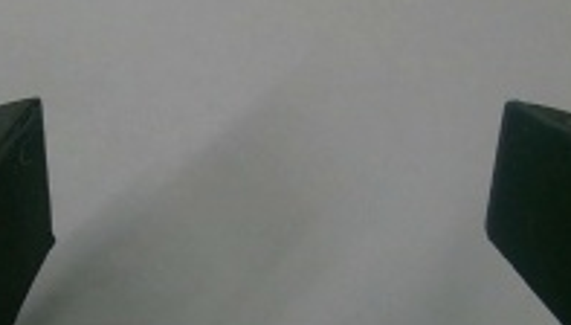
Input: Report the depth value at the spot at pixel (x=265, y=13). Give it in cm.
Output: Maybe 17 centimetres.
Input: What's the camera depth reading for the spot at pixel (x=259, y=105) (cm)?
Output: Estimated at 16 centimetres.
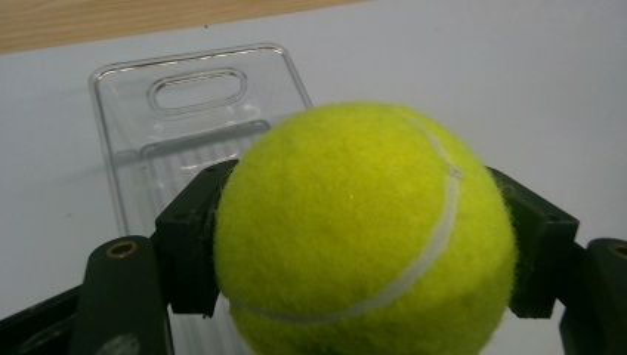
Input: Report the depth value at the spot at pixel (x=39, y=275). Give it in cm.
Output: Maybe 19 centimetres.
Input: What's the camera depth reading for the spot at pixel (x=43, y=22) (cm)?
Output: Estimated at 25 centimetres.
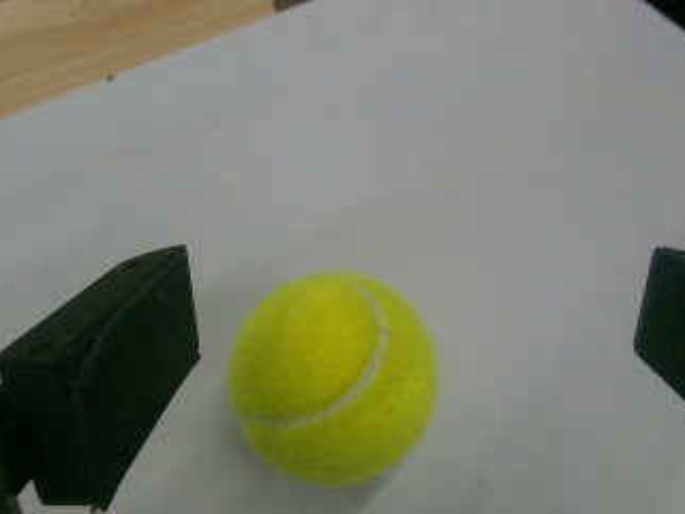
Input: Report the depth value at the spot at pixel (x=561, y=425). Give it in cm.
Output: Maybe 19 centimetres.
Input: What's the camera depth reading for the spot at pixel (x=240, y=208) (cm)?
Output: Estimated at 22 centimetres.
